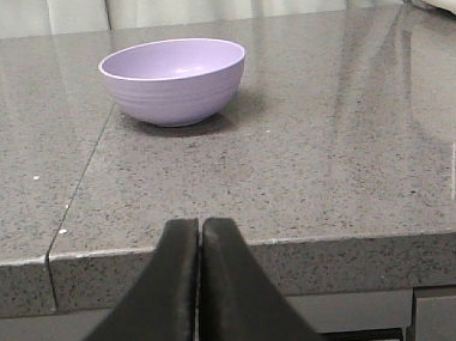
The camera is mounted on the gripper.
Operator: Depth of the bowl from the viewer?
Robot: That's 18.9 inches.
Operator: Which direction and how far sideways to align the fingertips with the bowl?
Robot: About 0.7 inches to the left.
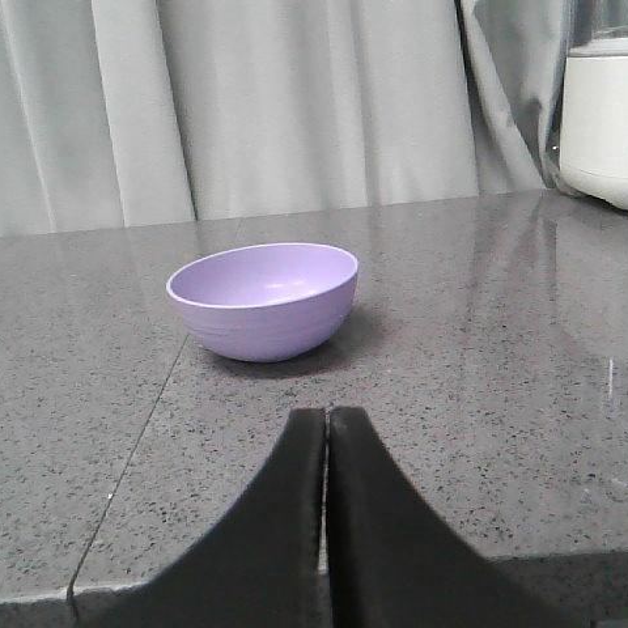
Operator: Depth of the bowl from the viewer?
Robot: That's 20.0 inches.
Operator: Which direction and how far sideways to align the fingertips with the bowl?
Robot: About 2.5 inches to the left.
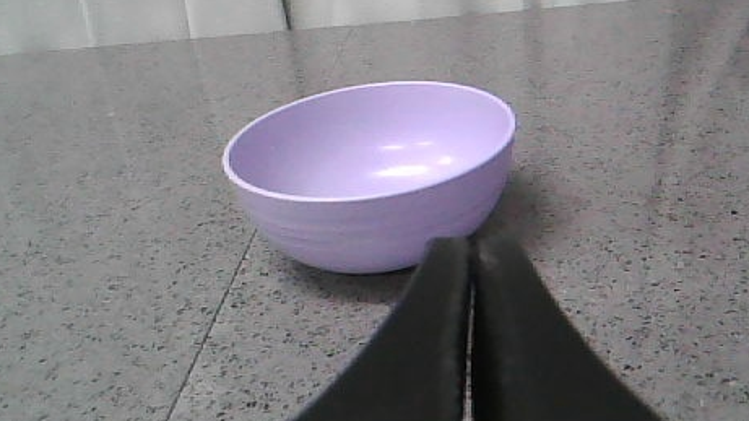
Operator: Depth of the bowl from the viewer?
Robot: That's 16.6 inches.
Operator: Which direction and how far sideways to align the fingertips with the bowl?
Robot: About 2.1 inches to the left.
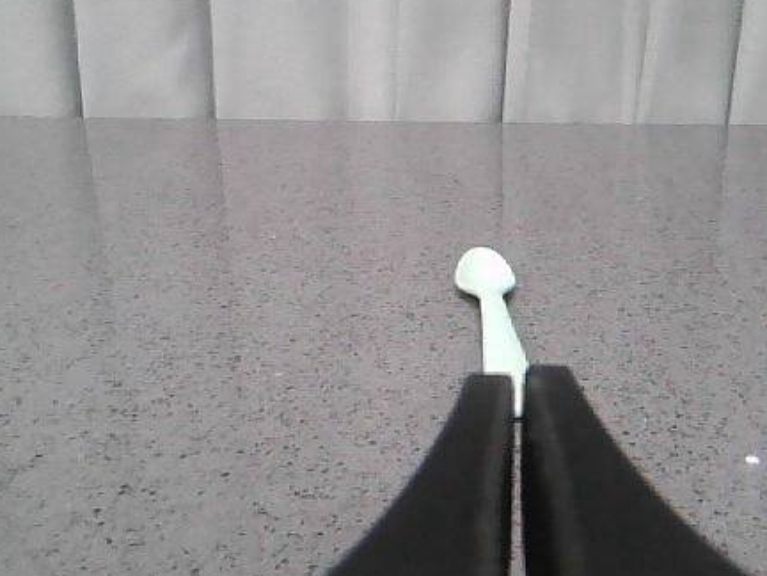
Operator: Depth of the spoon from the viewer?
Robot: That's 18.5 inches.
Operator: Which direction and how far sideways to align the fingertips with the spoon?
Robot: About 0.3 inches to the left.
